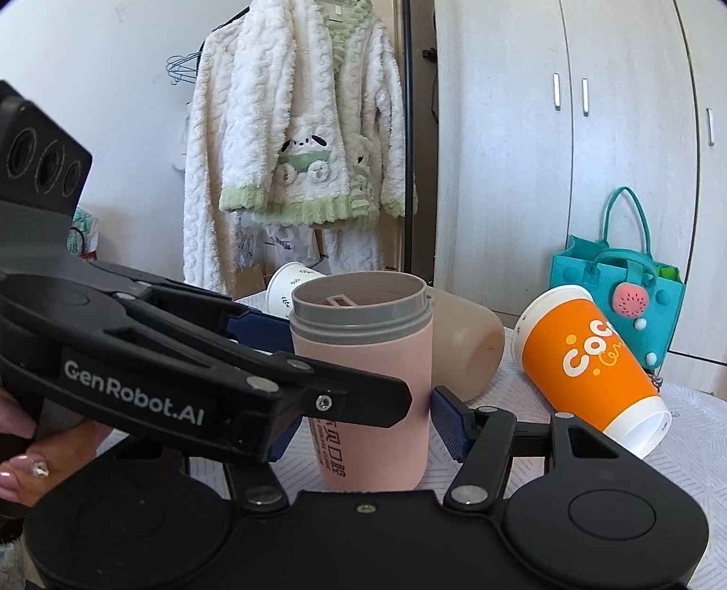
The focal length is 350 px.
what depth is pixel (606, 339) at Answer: About 8 in
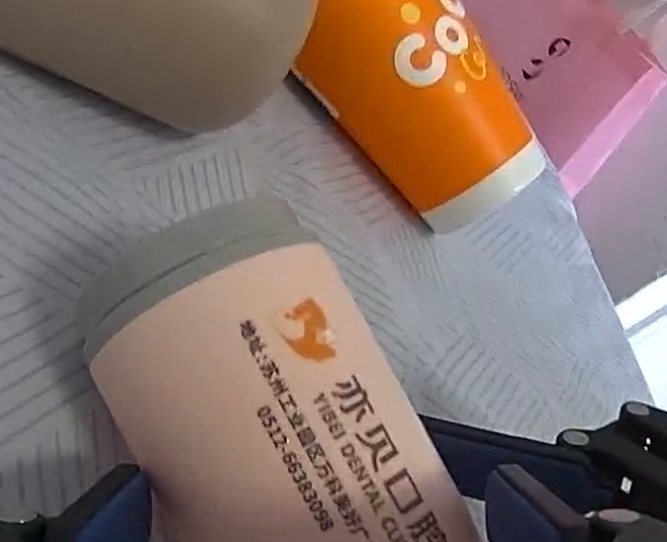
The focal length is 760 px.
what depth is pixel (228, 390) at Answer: About 6 in
